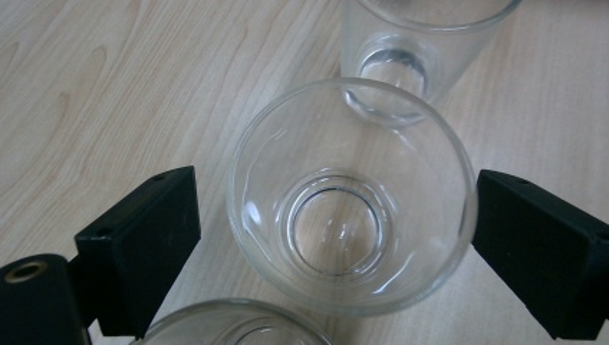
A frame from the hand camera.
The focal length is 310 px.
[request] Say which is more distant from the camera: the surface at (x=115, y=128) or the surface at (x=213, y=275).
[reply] surface at (x=115, y=128)
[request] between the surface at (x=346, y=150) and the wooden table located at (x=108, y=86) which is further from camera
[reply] wooden table located at (x=108, y=86)
